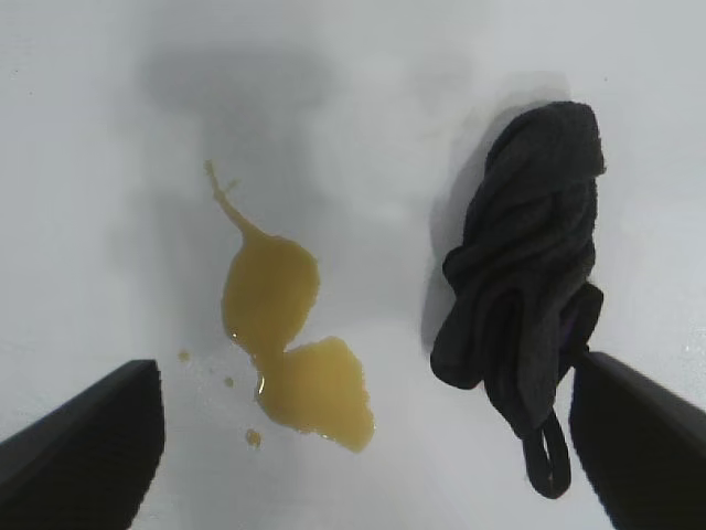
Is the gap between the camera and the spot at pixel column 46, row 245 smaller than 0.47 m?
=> yep
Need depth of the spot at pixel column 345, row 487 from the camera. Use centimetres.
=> ~26.8 cm
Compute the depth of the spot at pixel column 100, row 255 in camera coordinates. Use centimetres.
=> ~30.3 cm
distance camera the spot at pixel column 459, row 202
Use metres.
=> ~0.245 m
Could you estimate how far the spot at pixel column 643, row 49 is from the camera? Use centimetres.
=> ~22.3 cm
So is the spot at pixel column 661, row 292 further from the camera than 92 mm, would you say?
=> yep
